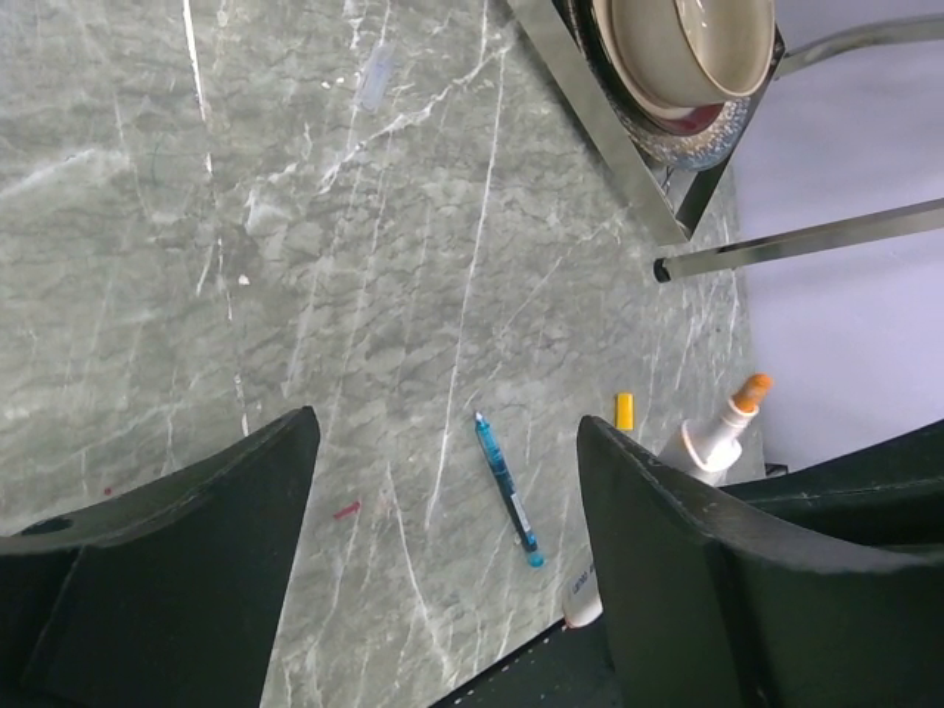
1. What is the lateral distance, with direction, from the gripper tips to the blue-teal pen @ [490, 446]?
0.018 m to the right.
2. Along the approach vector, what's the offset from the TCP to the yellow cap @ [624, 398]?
0.199 m.
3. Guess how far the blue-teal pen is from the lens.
0.375 m.
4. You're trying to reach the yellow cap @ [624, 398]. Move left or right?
Right.
